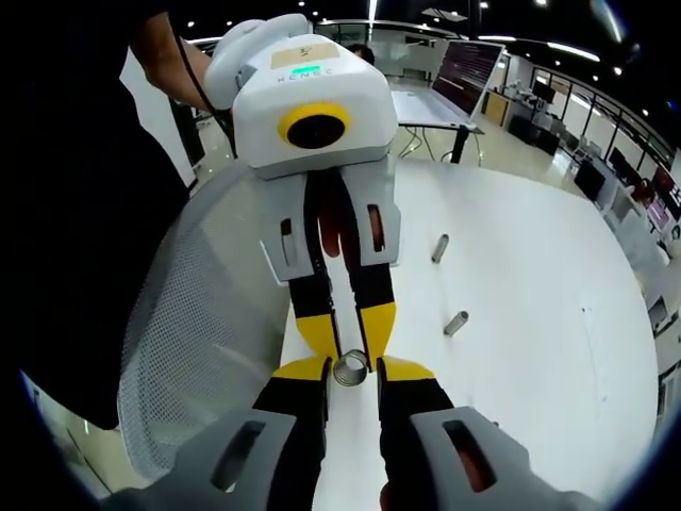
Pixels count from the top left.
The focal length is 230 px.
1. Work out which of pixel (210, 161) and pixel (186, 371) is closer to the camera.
Pixel (186, 371).
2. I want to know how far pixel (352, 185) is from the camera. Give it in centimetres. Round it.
Approx. 12cm.
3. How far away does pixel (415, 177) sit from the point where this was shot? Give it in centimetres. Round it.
Approx. 52cm.
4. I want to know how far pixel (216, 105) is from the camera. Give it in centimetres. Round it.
Approx. 7cm.
